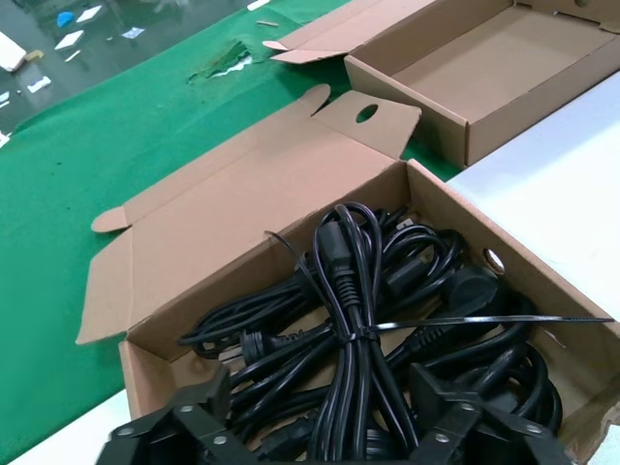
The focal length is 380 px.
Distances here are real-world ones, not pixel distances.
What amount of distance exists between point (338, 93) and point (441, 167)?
0.18 metres

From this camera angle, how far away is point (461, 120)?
11.80 inches

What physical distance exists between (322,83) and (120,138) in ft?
0.97

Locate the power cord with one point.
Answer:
(358, 321)

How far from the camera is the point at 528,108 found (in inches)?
12.49

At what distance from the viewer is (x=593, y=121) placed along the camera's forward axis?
0.32 m

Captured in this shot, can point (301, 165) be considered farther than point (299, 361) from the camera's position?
Yes

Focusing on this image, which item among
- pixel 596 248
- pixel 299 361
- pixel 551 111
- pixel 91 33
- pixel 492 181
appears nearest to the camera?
pixel 299 361

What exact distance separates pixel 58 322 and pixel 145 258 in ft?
0.40

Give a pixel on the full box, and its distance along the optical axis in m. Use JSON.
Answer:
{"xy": [292, 292], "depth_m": 0.277}

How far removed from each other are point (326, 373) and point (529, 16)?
464 millimetres

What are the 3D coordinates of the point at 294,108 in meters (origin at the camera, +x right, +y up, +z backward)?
(-0.016, 0.146, -0.455)

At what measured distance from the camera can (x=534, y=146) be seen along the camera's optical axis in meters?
0.32

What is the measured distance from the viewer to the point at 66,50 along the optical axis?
3.30 meters

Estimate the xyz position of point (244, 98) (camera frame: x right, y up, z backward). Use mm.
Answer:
(-85, 178, -511)

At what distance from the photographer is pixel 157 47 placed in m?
2.82

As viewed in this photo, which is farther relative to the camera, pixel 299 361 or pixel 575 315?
pixel 299 361

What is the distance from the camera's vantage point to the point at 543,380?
200 mm

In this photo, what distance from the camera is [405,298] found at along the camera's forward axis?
0.807 ft
